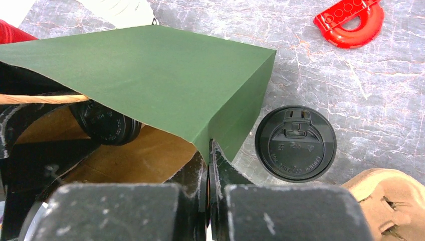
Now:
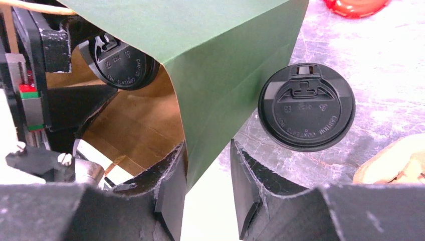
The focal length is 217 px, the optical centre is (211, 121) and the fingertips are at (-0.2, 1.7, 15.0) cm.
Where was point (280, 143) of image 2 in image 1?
[273, 173]
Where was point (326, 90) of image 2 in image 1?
[313, 133]
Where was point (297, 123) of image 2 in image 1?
[288, 160]
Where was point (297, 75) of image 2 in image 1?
[291, 118]
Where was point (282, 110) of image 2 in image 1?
[276, 147]
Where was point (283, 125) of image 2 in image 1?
[276, 160]
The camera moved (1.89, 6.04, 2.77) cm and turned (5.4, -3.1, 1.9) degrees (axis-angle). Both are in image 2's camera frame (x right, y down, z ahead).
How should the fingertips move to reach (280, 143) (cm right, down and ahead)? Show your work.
In image 1: (273, 173)
Lens distortion: small
With the camera's turn undone = (273, 173) rotated by (-5.4, 3.1, -1.9) degrees = (290, 194)
Disparity in y = 194 − 143 = 51 px
Pixels from centre = 194 − 121 = 73 px
Depth = (focal length × move down − pixels from centre × move ahead) ÷ disparity = (217 × 6.04 − 73 × 2.77) ÷ 51 = (1310.68 − 202.21) ÷ 51 = 1108.47 ÷ 51 = 21.7 cm
Right of the camera = (x − centre x) × depth ÷ focal length = (280 − 211) × 21.7 ÷ 217 = 6.9 cm
Down from the camera = (y − centre y) × depth ÷ focal length = (143 − 121) × 21.7 ÷ 217 = 2.2 cm
From the fingertips = (right, down, depth) − fingertips = (6.9, 2.2, 21.7) − (-0.2, 1.7, 15.0) = (7.1, 0.5, 6.7) cm
Between the fingers? no
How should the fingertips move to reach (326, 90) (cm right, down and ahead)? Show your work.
In image 1: (313, 133)
Lens distortion: small
With the camera's turn undone = (313, 133) rotated by (-5.4, 3.1, -1.9) degrees = (329, 151)
Disparity in y = 151 − 90 = 61 px
Pixels from centre = 151 − 121 = 30 px
Depth = (focal length × move down − pixels from centre × move ahead) ÷ disparity = (217 × 6.04 − 30 × 2.77) ÷ 61 = (1310.68 − 83.1) ÷ 61 = 1227.58 ÷ 61 = 20.1 cm
Right of the camera = (x − centre x) × depth ÷ focal length = (326 − 211) × 20.1 ÷ 217 = 10.7 cm
Down from the camera = (y − centre y) × depth ÷ focal length = (90 − 121) × 20.1 ÷ 217 = -2.9 cm
From the fingertips = (right, down, depth) − fingertips = (10.7, -2.9, 20.1) − (-0.2, 1.7, 15.0) = (10.9, -4.6, 5.1) cm
Between the fingers? no
